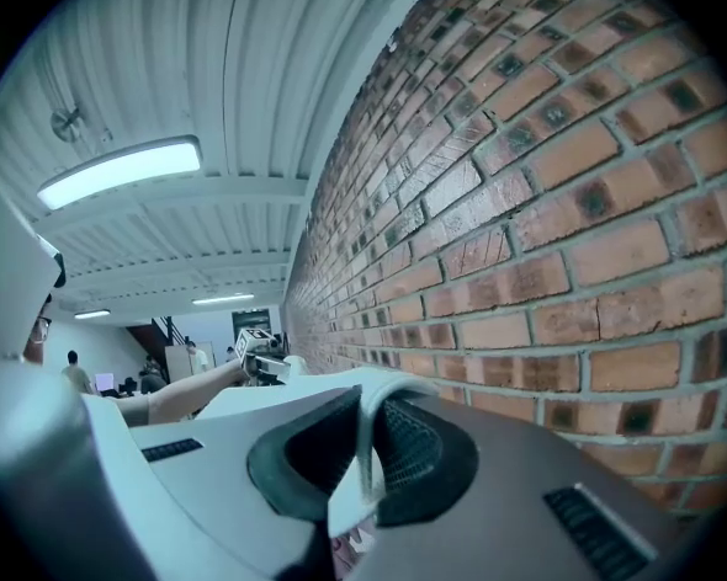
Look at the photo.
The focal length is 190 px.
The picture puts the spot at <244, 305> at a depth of 369 cm.
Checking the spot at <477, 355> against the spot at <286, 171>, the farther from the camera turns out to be the spot at <286, 171>.
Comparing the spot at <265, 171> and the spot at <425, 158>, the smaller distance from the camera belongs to the spot at <425, 158>.
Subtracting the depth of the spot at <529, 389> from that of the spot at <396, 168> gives 21 cm.
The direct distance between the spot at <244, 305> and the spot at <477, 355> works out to 442 cm.
